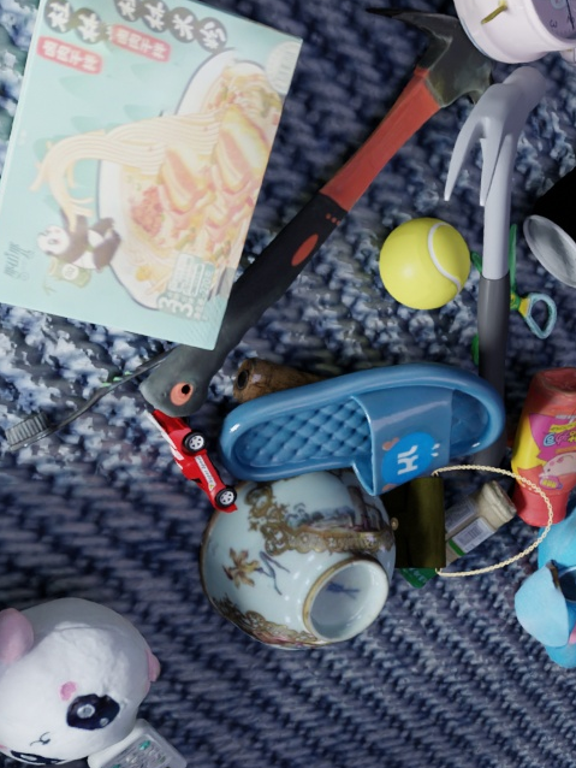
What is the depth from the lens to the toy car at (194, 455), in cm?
77.5
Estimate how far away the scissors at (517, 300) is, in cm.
89.2
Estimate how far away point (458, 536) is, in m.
0.909
